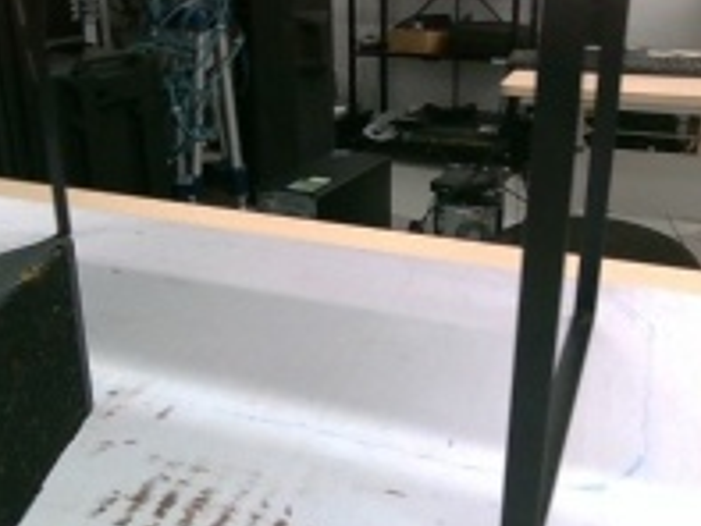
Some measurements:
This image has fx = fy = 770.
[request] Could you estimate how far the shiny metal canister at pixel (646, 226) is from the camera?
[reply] There isn't a shiny metal canister in this view.
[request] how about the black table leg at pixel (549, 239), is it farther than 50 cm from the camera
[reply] No.
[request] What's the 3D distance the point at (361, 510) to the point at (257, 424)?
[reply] About 6.9 cm.
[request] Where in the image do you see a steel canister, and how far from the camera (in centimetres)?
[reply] I can't answer that: there isn't a steel canister in the photo.
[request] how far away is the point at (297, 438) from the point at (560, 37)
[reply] About 20.3 cm.
